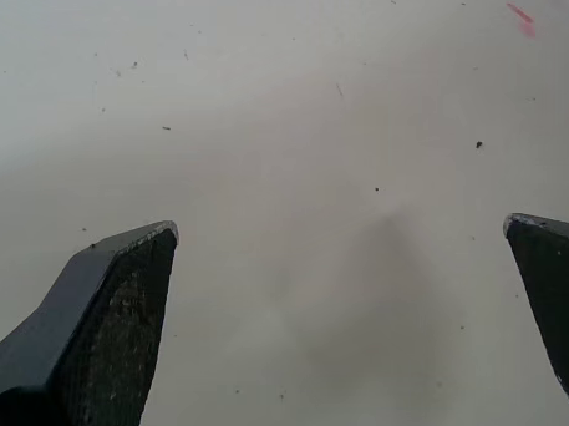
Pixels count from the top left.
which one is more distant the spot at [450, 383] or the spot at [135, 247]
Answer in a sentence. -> Of the two, the spot at [450, 383] and the spot at [135, 247], the farther is the spot at [450, 383].
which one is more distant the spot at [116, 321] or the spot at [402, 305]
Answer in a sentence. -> Of the two, the spot at [116, 321] and the spot at [402, 305], the farther is the spot at [402, 305].
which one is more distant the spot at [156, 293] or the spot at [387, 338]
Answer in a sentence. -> Of the two, the spot at [156, 293] and the spot at [387, 338], the farther is the spot at [387, 338].
